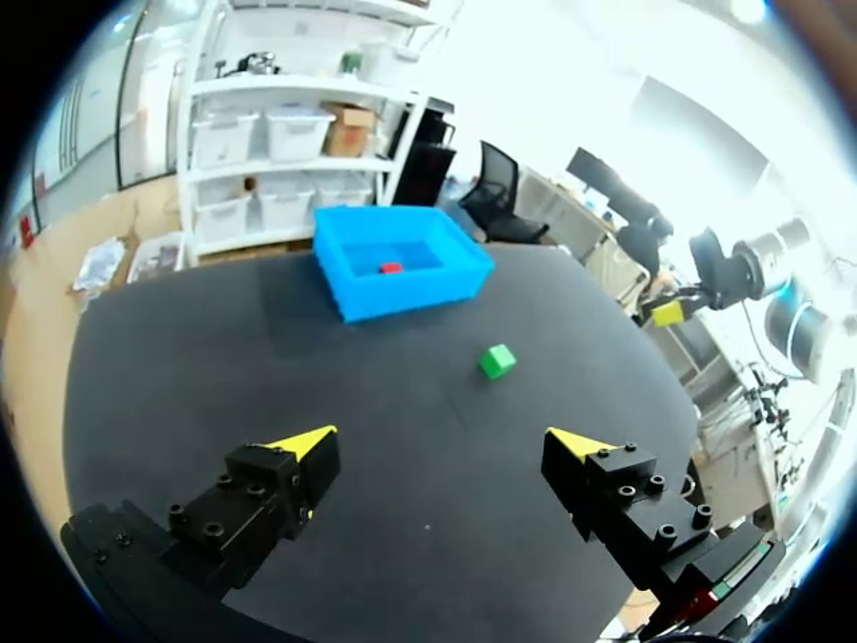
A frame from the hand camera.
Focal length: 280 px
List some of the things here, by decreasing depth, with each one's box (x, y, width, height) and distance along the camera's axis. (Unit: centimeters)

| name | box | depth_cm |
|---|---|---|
| black computer monitor | [566, 147, 54, 50] | 248.9 |
| black computer monitor | [608, 184, 53, 41] | 230.5 |
| black office chair | [461, 141, 88, 103] | 165.2 |
| clear plastic storage box | [313, 171, 59, 37] | 134.5 |
| white metal shelf | [193, 225, 122, 32] | 117.8 |
| clear plastic storage box | [257, 173, 58, 60] | 114.3 |
| brown cardboard box | [323, 103, 53, 54] | 105.7 |
| clear plastic storage box | [196, 181, 54, 60] | 93.7 |
| white metal shelf | [186, 157, 209, 27] | 88.1 |
| clear plastic storage box | [266, 104, 69, 58] | 86.2 |
| blue plastic bin | [313, 206, 181, 117] | 42.6 |
| green cube | [479, 344, 38, 36] | 34.3 |

